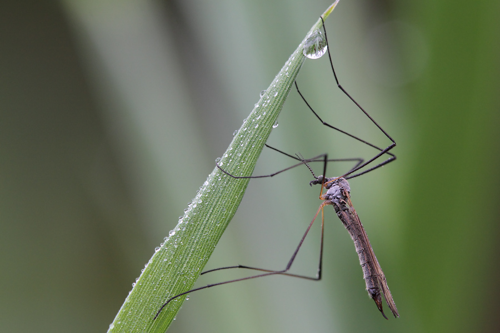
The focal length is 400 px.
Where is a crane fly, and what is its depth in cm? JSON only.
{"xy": [340, 205], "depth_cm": 4.9}
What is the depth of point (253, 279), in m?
0.051
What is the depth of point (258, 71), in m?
0.048
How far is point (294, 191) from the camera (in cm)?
4.9
